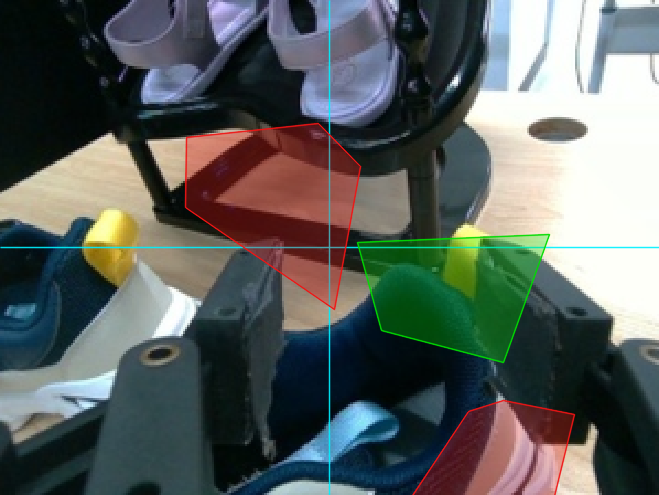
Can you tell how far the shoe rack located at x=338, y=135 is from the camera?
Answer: The depth is 230 mm.
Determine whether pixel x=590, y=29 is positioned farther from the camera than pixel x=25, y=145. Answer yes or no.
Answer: Yes
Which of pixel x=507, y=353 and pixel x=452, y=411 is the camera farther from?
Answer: That's pixel x=452, y=411.
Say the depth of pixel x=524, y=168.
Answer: Around 363 mm.
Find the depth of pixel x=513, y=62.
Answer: Somewhere near 1647 mm.
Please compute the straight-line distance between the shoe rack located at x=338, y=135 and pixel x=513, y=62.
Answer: I get 1695 mm.
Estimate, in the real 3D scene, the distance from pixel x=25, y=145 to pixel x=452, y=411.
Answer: Estimated: 1236 mm.
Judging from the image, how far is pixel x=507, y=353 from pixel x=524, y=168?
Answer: 314 mm or so.
